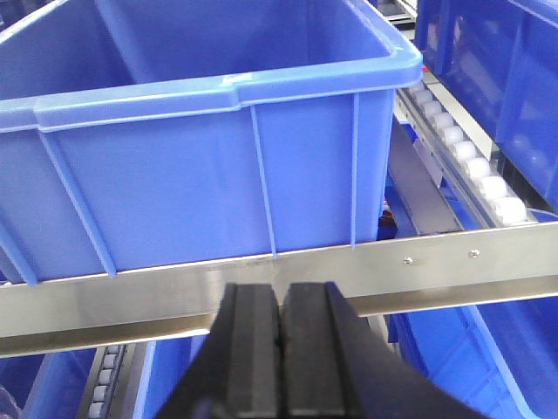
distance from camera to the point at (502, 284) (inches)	16.0
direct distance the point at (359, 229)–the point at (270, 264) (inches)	3.2
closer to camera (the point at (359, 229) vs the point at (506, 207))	point at (359, 229)
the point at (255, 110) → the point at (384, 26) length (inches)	4.8
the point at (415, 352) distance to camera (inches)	30.5
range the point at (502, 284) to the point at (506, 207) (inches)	2.9
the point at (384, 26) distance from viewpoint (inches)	12.6
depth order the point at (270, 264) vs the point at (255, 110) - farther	point at (270, 264)
